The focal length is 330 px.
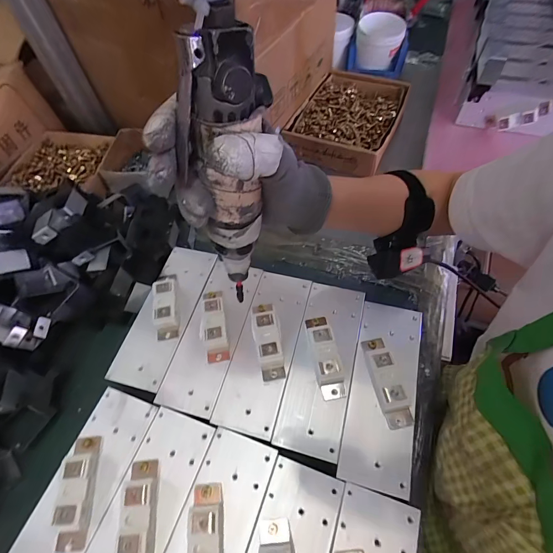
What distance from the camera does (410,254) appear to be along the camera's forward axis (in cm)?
35.5

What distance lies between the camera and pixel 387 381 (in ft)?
1.08

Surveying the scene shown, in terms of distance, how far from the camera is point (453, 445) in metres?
0.28

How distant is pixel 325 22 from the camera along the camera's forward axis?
1.887ft

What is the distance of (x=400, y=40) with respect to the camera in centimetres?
62.2

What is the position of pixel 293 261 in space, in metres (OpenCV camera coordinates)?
(0.025, -0.021, 0.484)

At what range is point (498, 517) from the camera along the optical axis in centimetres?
22.1

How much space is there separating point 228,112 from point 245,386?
0.27m

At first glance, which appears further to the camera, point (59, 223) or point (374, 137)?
point (374, 137)

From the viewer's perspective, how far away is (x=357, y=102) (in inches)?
23.95

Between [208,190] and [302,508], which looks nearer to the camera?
[208,190]

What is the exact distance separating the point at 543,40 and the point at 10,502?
3.606 ft

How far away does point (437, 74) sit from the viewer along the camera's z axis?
29.05 inches

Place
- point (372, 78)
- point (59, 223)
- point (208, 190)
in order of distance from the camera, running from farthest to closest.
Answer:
point (372, 78) → point (59, 223) → point (208, 190)

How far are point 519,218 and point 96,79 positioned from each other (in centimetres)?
65.4

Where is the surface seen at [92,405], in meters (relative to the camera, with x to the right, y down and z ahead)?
(-0.226, 0.158, 0.408)

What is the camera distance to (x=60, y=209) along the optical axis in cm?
41.4

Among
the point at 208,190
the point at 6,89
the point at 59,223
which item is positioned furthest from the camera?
the point at 6,89

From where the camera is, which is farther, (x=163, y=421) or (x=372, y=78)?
(x=372, y=78)

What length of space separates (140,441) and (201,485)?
0.251ft

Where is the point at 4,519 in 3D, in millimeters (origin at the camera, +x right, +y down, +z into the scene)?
(-291, 260, 355)

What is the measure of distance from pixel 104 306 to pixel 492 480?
45.9 centimetres

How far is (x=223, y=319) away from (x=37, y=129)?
0.54 meters
